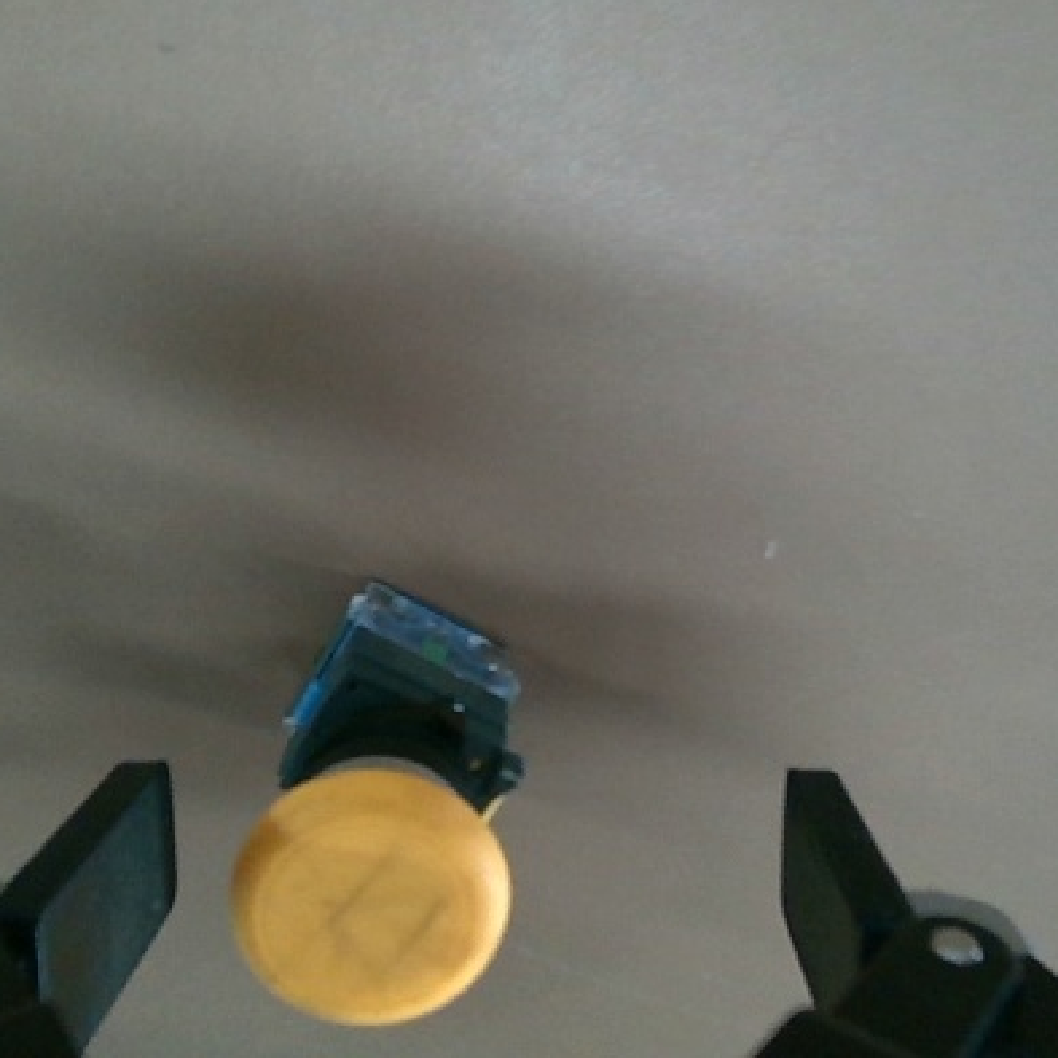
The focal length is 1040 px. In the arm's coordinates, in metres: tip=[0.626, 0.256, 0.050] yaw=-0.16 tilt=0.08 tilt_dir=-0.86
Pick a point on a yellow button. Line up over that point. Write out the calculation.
Yellow button: pixel (369, 911)
Going straight down, the gripper lands at: (488, 795)
Offset right in the picture ≈ -0.017 m
Offset up in the picture ≈ -0.003 m
Picture right, in the arm's axes = (cos(yaw), sin(yaw)) = (cos(-0.16), sin(-0.16)) = (0.987, -0.159)
Picture up, in the arm's axes = (-sin(yaw), cos(yaw)) = (0.159, 0.987)
Move = offset right * picture right + offset up * picture up = -0.017 * (0.987, -0.159) + (-0.003) * (0.159, 0.987) = (-0.017, 0.000) m
Goal = tip + move = (0.626, 0.256) + (-0.017, 0.000) = (0.609, 0.256) m
Distance to move = sqrt((-0.017)^2 + 0.000^2) = 0.017 m
Already lined up (within 0.02 m)? 0.017 < 0.02, so yes
